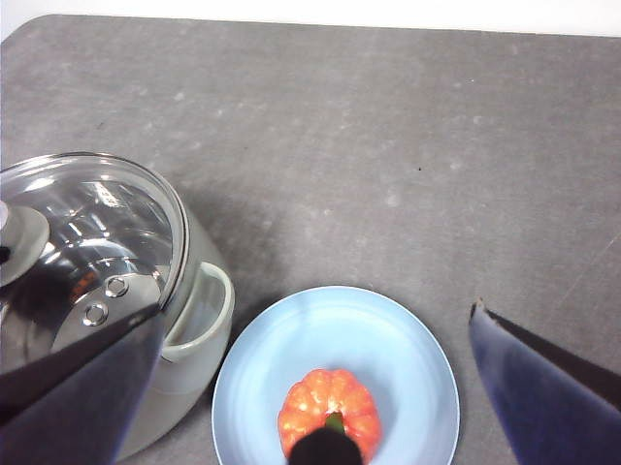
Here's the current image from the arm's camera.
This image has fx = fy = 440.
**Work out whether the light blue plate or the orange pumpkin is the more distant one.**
light blue plate

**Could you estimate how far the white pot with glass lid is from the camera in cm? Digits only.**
43.1

